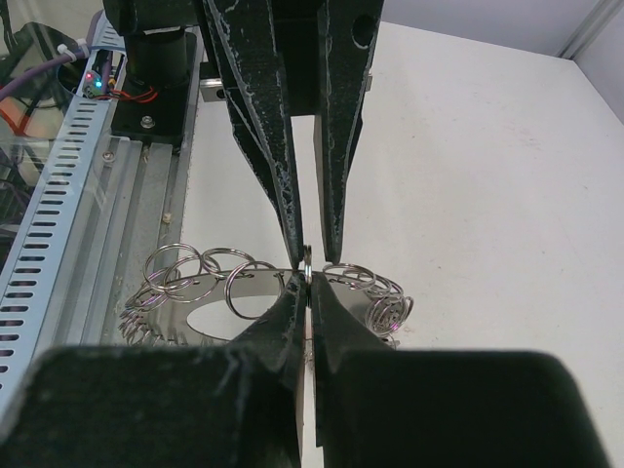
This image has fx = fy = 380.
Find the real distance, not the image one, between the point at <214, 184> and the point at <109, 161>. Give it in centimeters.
10.3 cm

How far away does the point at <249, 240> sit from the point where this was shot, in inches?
13.9 in

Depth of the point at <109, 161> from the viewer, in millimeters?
368 mm

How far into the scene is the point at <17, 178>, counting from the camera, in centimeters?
33.8 cm

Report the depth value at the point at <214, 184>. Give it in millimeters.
379 mm

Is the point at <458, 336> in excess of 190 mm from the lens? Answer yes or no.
yes

